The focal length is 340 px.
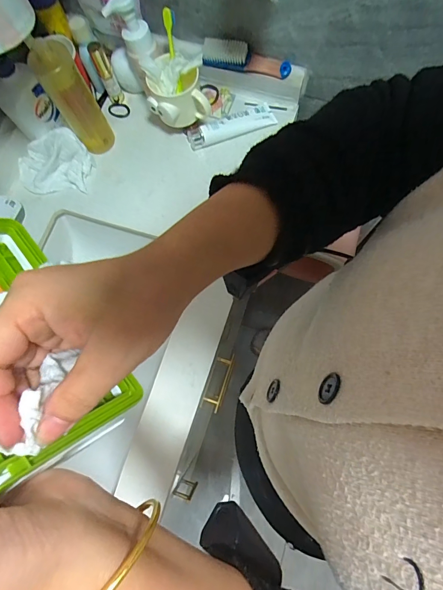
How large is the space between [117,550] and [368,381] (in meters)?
0.148

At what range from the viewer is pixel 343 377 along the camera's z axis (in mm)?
211

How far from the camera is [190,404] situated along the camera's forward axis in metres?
0.549

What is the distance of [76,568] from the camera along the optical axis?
0.460 feet

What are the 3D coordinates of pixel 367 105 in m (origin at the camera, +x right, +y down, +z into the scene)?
(0.117, -0.152, 0.272)

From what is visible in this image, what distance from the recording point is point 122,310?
0.163m

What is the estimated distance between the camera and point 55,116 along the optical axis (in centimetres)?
63.5

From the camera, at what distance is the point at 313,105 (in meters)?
0.685

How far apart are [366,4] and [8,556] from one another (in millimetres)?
689

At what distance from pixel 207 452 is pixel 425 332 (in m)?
1.311

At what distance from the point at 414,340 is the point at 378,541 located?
9.4cm

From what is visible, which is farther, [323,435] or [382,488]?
[323,435]

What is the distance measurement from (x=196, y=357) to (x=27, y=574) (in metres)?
0.434

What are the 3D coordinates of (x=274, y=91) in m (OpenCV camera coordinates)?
(0.101, -0.390, 0.652)

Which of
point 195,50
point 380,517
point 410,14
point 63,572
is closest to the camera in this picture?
point 63,572

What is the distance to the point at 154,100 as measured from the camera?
586 mm

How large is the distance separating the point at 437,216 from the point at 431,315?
0.064 metres

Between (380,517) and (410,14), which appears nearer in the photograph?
(380,517)

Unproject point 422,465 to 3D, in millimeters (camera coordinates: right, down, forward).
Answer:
(88, 74, 150)

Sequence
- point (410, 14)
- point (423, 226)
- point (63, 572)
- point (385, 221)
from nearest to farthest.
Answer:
1. point (63, 572)
2. point (423, 226)
3. point (385, 221)
4. point (410, 14)

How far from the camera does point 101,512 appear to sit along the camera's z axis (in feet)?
0.542

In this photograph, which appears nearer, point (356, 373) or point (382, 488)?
point (382, 488)

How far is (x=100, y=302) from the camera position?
0.161 m
